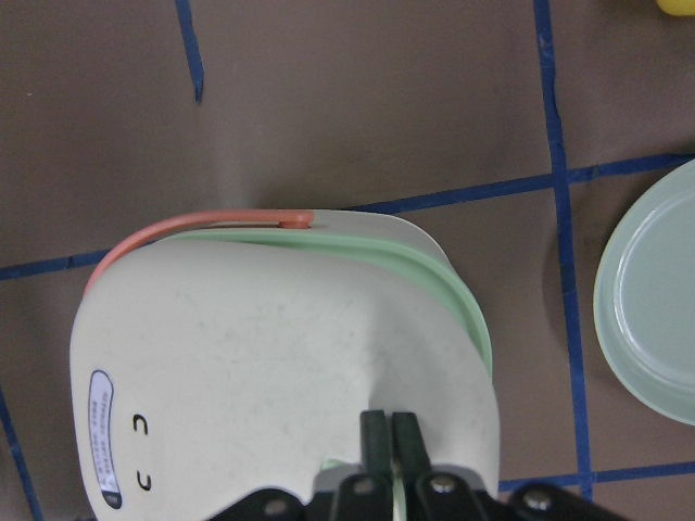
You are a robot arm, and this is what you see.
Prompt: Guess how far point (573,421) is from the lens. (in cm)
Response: 39.4

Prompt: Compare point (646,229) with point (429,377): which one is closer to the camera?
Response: point (429,377)

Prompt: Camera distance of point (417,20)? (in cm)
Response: 34.5

